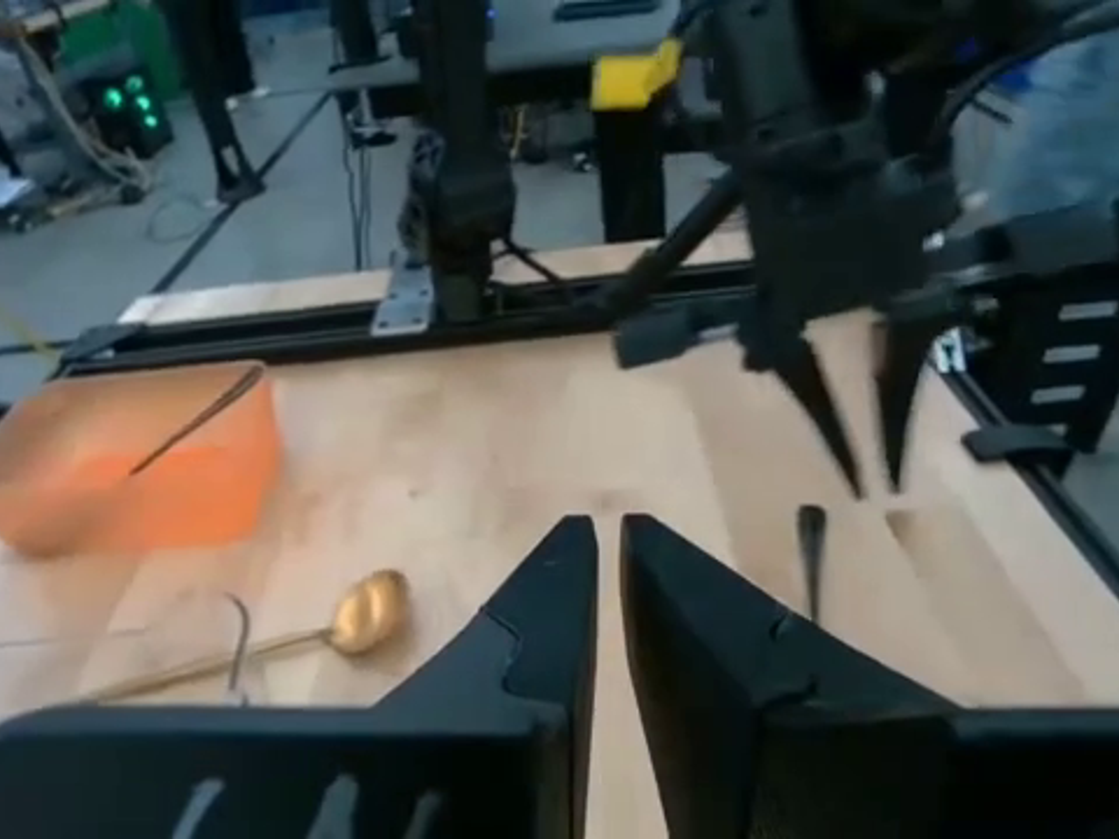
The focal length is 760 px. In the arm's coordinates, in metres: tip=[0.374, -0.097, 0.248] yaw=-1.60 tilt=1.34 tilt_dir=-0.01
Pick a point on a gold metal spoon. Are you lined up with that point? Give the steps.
Gold metal spoon: pixel (369, 618)
Spot straight below the gripper: below the image
Offset right in the image ≈ -0.118 m
Offset up in the image ≈ 0.204 m
Image right, in the arm's axes = (cos(yaw), sin(yaw)) = (cos(-1.60), sin(-1.60)) = (-0.029, -1.000)
Image up, in the arm's axes = (-sin(yaw), cos(yaw)) = (1.000, -0.029)
Move = offset right × image right + offset up × image up = -0.118 × (-0.029, -1.000) + 0.204 × (1.000, -0.029) = (0.207, 0.112) m
New position = tip + move = (0.374, -0.097) + (0.207, 0.112) = (0.581, 0.015) m
Distance to move = √(0.207² + 0.112²) = 0.235 m
Lined up (within 0.02 m)? 0.235 ≥ 0.02, so no
